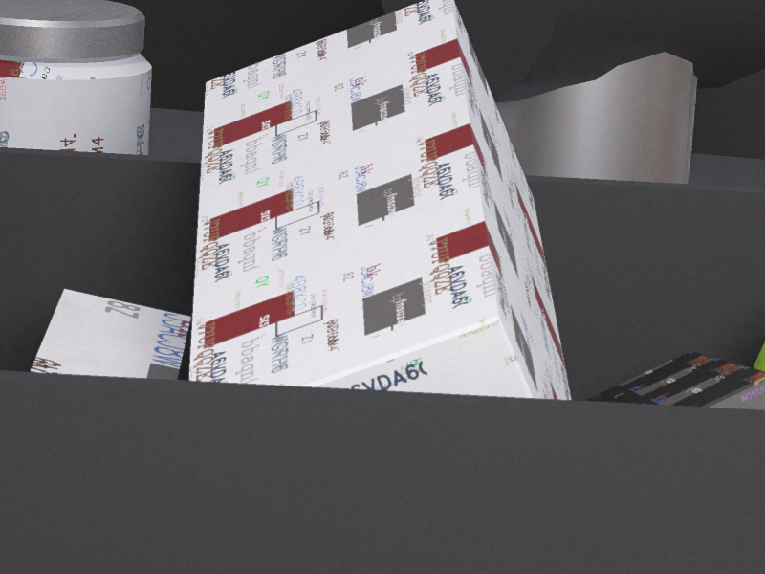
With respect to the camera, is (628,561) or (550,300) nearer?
(628,561)

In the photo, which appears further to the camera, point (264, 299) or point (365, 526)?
point (264, 299)

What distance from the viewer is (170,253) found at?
2.812 feet

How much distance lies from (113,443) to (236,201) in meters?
0.13

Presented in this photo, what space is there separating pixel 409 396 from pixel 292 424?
25mm

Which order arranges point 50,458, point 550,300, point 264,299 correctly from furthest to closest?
point 550,300
point 264,299
point 50,458

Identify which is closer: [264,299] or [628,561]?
[628,561]

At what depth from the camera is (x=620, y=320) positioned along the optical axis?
0.86 meters

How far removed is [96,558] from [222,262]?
0.11 m

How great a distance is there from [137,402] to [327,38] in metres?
0.21

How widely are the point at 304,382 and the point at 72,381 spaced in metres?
0.05

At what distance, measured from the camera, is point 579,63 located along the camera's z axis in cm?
99.8

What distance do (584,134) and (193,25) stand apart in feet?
2.16

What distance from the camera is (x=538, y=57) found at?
3.226 feet

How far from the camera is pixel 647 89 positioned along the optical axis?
40.07 inches

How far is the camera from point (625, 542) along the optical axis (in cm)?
61.4

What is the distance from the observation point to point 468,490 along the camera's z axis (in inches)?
24.06

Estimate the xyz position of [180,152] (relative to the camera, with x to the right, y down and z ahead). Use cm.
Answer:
(-10.4, -6.9, 152.9)

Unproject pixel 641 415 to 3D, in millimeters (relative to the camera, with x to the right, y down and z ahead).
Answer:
(53, 26, 608)

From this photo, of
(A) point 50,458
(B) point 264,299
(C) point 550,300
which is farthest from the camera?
(C) point 550,300

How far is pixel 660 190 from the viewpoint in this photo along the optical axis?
855 mm

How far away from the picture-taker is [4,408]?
60.6 cm

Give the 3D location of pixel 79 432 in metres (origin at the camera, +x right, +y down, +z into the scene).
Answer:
(-0.062, 0.030, 0.607)
